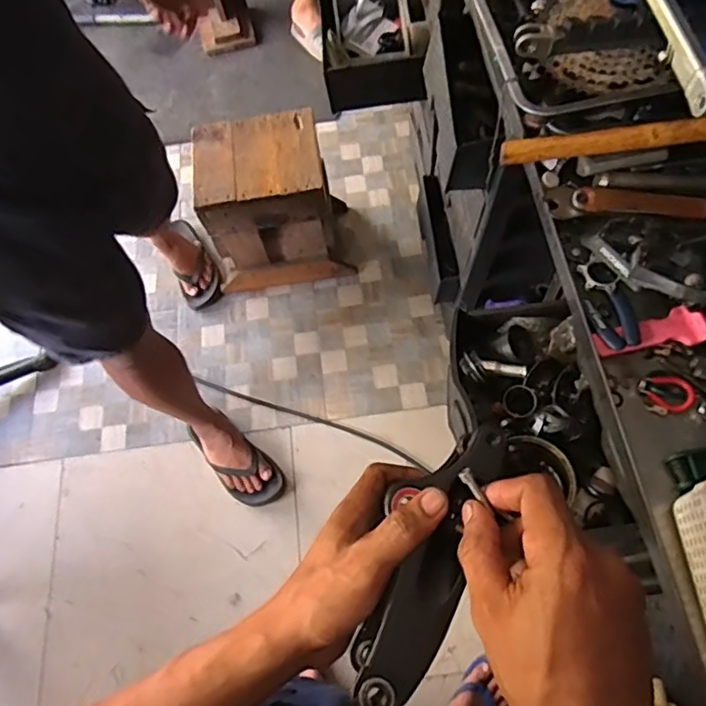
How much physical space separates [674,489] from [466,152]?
23.66 inches

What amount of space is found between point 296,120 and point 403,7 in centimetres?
35.4

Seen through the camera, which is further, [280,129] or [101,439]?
[101,439]

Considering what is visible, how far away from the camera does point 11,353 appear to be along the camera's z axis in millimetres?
1785

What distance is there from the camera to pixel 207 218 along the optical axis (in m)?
1.34

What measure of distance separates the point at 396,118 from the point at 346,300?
70.8cm

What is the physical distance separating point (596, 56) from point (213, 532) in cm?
126.7

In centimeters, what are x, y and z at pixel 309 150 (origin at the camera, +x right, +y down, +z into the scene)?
(-10.4, -48.2, 137.1)

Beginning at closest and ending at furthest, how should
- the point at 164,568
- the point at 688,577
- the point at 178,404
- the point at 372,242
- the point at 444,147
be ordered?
the point at 688,577 < the point at 444,147 < the point at 178,404 < the point at 164,568 < the point at 372,242

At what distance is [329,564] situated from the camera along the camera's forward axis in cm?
35.4

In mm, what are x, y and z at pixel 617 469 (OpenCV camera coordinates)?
(275, 121, 602)

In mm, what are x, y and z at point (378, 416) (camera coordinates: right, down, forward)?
(65, 162, 1488)

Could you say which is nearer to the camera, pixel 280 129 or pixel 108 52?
pixel 280 129

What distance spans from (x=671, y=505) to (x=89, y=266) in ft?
2.67

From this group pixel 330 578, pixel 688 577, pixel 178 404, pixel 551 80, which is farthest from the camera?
pixel 178 404

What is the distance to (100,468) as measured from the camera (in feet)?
4.96

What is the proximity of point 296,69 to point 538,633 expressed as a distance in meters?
2.18

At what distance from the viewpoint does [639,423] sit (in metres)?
0.60

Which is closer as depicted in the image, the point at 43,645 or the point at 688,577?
the point at 688,577

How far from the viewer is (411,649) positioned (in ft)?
1.09

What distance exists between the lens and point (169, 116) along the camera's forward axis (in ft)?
6.55

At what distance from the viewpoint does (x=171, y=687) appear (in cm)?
35.0

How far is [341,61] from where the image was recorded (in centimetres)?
129.0
